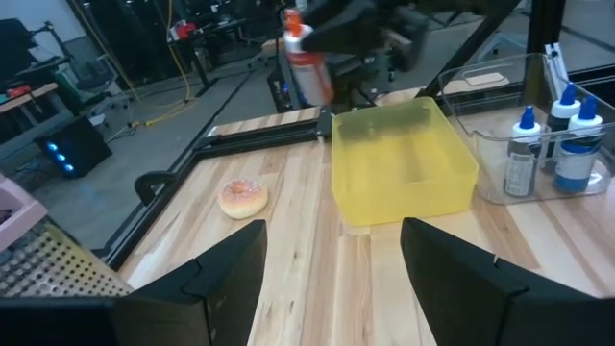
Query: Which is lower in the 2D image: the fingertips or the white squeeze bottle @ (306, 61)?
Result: the fingertips
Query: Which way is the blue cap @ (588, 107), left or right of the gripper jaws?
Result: right
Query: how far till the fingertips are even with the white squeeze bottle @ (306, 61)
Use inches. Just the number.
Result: 9.7
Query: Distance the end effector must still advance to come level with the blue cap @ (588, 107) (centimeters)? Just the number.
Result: 24.9
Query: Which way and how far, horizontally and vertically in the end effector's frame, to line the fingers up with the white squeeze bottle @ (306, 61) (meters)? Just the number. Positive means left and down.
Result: 0.015, -0.056
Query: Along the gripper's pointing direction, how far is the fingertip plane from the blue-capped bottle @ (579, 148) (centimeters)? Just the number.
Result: 24.9
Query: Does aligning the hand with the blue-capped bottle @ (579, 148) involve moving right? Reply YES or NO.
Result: YES
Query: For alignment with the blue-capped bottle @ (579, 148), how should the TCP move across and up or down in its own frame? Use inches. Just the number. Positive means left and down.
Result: -11.8, 1.4
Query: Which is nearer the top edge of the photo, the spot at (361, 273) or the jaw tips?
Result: the jaw tips
